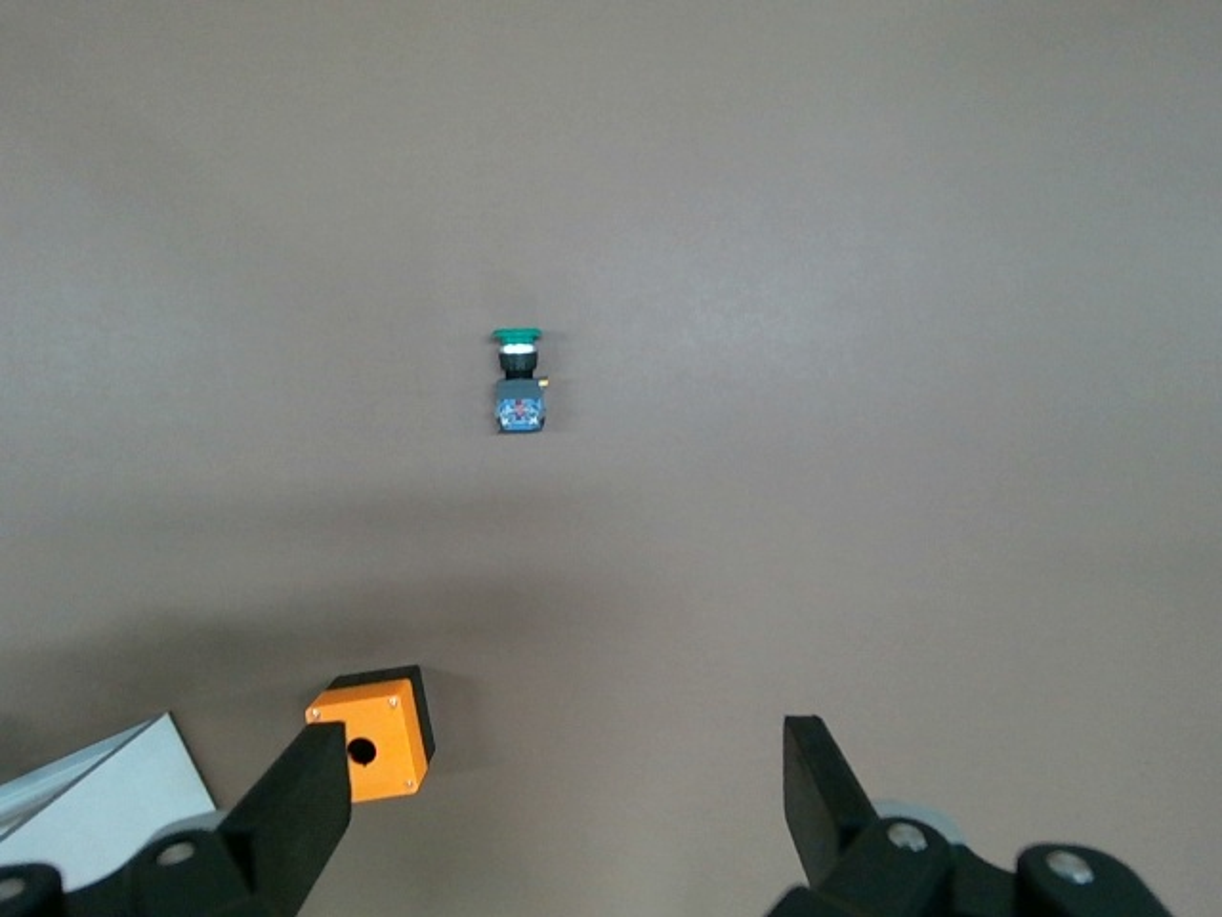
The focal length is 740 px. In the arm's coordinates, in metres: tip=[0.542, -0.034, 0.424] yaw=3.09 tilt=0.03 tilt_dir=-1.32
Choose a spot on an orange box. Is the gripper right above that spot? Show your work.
Orange box: pixel (377, 732)
Going straight down, the gripper lands at: (602, 491)
Gap right in the picture ~ -0.169 m
Gap up in the picture ~ -0.171 m
Picture right, in the arm's axes = (cos(yaw), sin(yaw)) = (cos(3.09), sin(3.09)) = (-0.999, 0.052)
Picture up, in the arm's axes = (-sin(yaw), cos(yaw)) = (-0.052, -0.999)
Move = gap right * picture right + gap up * picture up = -0.169 * (-0.999, 0.052) + (-0.171) * (-0.052, -0.999) = (0.178, 0.162) m
Goal = tip + move = (0.542, -0.034) + (0.178, 0.162) = (0.720, 0.128) m
Length of the move = sqrt(0.178**2 + 0.162**2) = 0.241 m
Lined up (within 0.02 m)? 0.241 >= 0.02, so no
